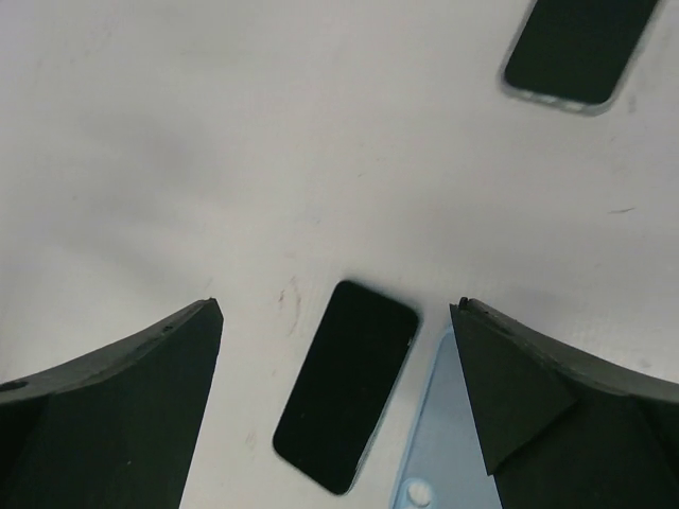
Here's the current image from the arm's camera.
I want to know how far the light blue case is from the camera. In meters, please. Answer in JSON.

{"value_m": 0.259}

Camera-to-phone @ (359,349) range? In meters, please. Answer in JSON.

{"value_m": 0.292}

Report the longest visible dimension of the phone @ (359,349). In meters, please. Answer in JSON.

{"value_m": 0.142}

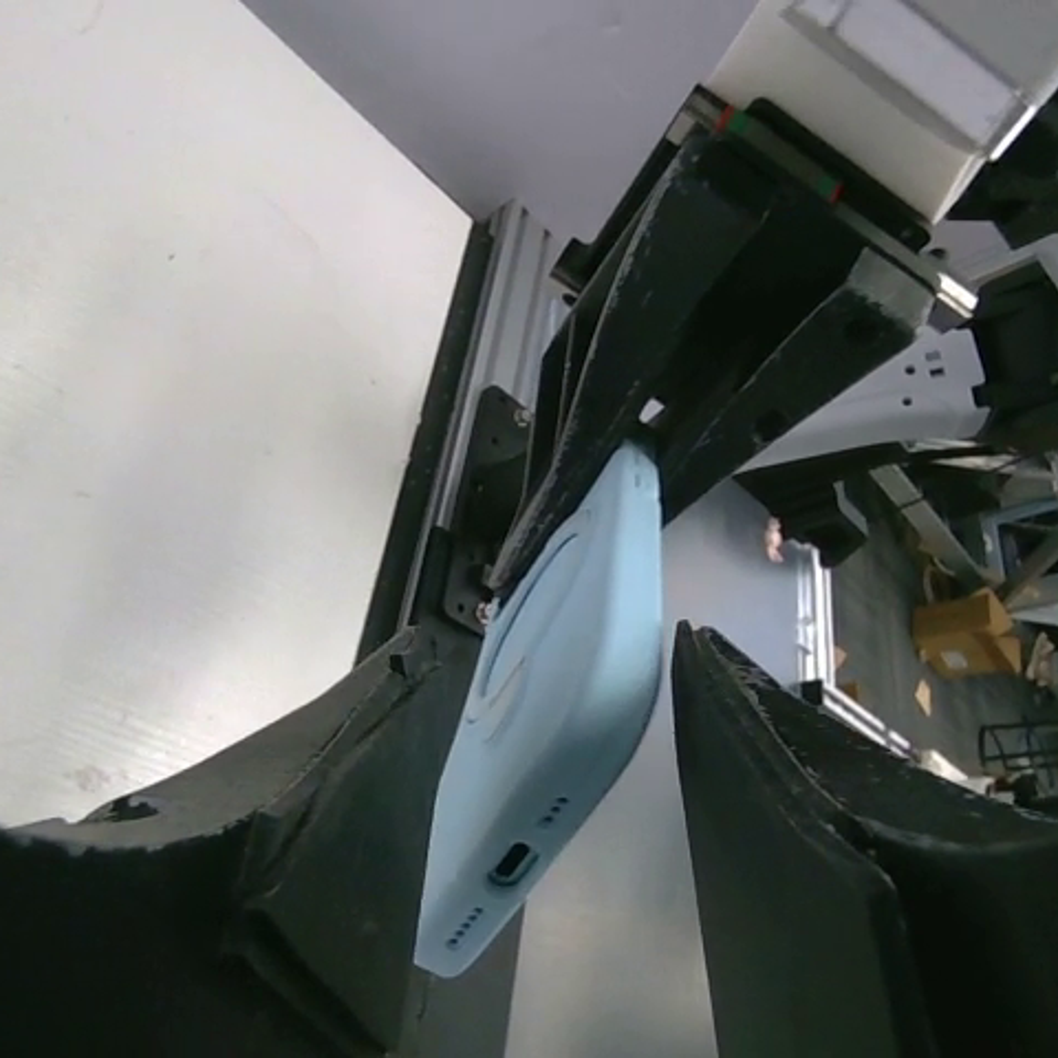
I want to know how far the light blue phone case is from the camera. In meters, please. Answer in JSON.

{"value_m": 0.138}

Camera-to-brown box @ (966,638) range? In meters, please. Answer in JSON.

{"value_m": 3.264}

